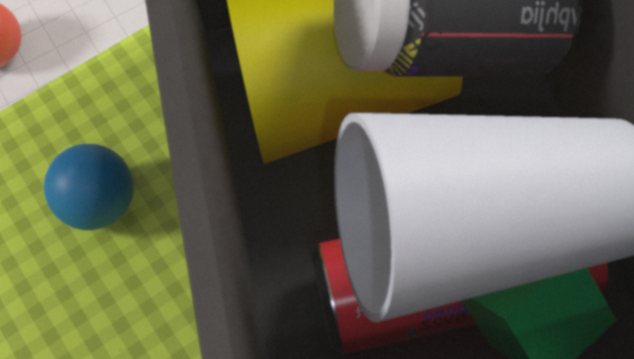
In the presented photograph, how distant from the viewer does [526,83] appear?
0.50 meters

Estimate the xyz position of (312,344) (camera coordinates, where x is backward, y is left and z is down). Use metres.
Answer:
(-0.446, 0.002, 0.082)

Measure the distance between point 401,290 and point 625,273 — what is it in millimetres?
194

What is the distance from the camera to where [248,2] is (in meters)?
0.44

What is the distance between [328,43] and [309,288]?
0.12 metres

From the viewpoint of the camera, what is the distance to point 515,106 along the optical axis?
498mm

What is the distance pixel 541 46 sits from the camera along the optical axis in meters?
0.39

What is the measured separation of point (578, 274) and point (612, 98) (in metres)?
0.10

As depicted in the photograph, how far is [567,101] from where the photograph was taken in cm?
47.6

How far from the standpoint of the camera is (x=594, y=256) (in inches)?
12.73

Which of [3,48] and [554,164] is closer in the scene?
[554,164]

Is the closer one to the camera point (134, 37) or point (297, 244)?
point (297, 244)

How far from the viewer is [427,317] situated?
0.41m

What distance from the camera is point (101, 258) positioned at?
1.565 feet

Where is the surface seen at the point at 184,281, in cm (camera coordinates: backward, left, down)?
(-46.8, 6.9, 5.3)

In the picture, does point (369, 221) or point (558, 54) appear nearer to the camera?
point (369, 221)

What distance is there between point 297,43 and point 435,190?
0.16 metres
